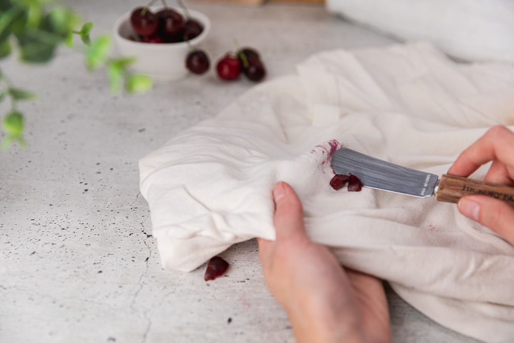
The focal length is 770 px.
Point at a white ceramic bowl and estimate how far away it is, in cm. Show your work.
Pixel: (159, 52)
Endpoints: (117, 48), (198, 45)
Size in pixels = √((198 - 117)² + (48 - 45)²) = 81 px
Real size ≈ 9.5 cm
Depth = focal length · real size / size in pixels = 770 · 9.5 / 81 = 90.3 cm
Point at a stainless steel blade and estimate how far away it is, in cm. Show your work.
Pixel: (384, 174)
Endpoints: (332, 159), (433, 188)
Size in pixels = √((433 - 332)² + (188 - 159)²) = 105 px
Real size ≈ 9.1 cm
Depth = focal length · real size / size in pixels = 770 · 9.1 / 105 = 66.7 cm
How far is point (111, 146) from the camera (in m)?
0.82
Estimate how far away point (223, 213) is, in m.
0.66
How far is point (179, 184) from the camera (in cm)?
68.1
